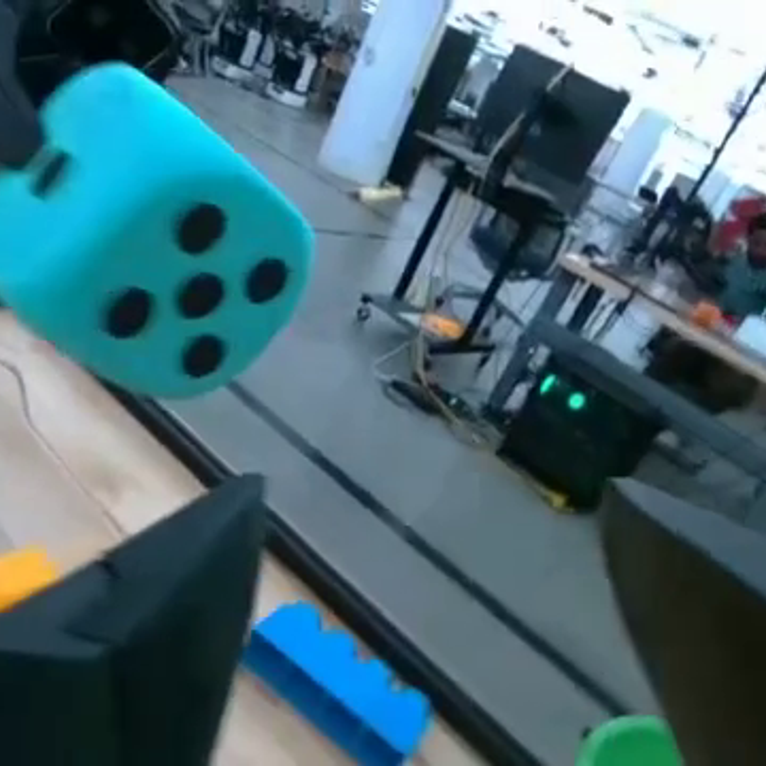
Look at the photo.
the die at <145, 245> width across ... 9.6 cm.
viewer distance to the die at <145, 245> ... 20.4 cm.
